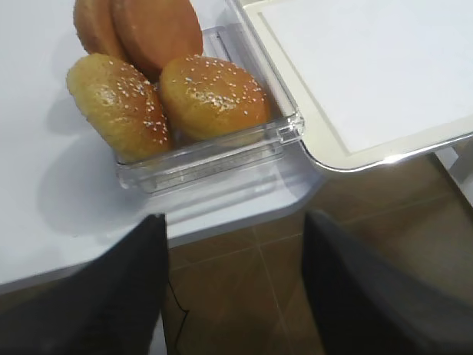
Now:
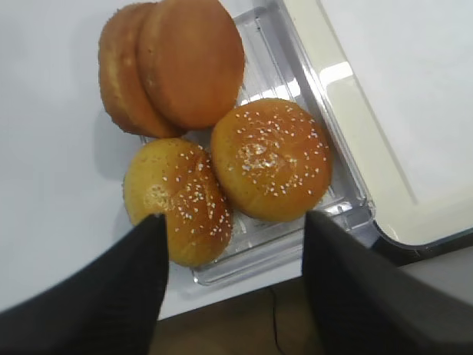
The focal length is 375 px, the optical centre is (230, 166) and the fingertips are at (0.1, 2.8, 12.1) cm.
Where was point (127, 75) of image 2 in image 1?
out of view
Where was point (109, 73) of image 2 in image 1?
out of view
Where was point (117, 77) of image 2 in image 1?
out of view
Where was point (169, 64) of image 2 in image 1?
out of view
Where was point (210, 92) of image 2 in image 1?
[169, 44]
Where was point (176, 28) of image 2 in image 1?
out of view
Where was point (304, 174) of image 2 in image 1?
[242, 96]
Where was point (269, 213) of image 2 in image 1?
[206, 122]
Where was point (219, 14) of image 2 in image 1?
[186, 4]
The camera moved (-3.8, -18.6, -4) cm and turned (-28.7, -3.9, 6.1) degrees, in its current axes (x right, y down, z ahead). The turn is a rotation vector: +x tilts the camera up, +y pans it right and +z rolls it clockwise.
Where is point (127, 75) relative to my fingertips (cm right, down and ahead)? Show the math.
Same point in image 1: out of view, so can't triangulate
Depth: about 24.1 cm
Right of the camera = (x - centre x) * depth / focal length = (127 - 230) * 24.1 / 375 = -6.6 cm
Down from the camera = (y - centre y) * depth / focal length = (75 - 166) * 24.1 / 375 = -5.8 cm
Offset = (right, down, depth) - fingertips = (-6.6, -5.8, 24.1) - (0.1, 2.8, 12.1) = (-6.7, -8.6, 12.0) cm
Between the fingers? no
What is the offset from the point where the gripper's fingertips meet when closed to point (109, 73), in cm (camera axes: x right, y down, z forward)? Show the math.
Same point in image 1: out of view, so can't triangulate
Depth: about 23.6 cm
Right of the camera = (x - centre x) * depth / focal length = (109 - 230) * 23.6 / 375 = -7.6 cm
Down from the camera = (y - centre y) * depth / focal length = (73 - 166) * 23.6 / 375 = -5.9 cm
Offset = (right, down, depth) - fingertips = (-7.6, -5.9, 23.6) - (0.1, 2.8, 12.1) = (-7.7, -8.7, 11.5) cm
Between the fingers? no
